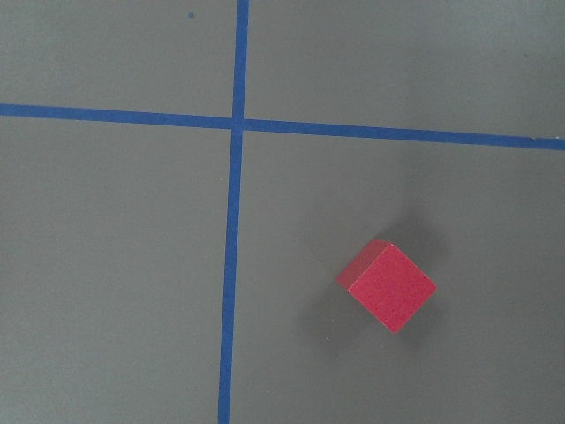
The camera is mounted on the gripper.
How far is the surface at column 539, row 227 from where the picture was taken? Measure in metres. Leave out the unit.

0.371

I'd like the distance from the camera to the surface at column 280, row 120. Measure in metres. Leave out the unit.

0.354

i need the depth for the surface at column 192, row 76
Measure in metres. Leave out the unit.

0.349

Distance of the surface at column 38, row 351 from the lens? Measure in metres. Leave out the unit.

0.340

Could you estimate how far the surface at column 252, row 241 is from the camera? Measure in metres. Leave out the unit.

0.352

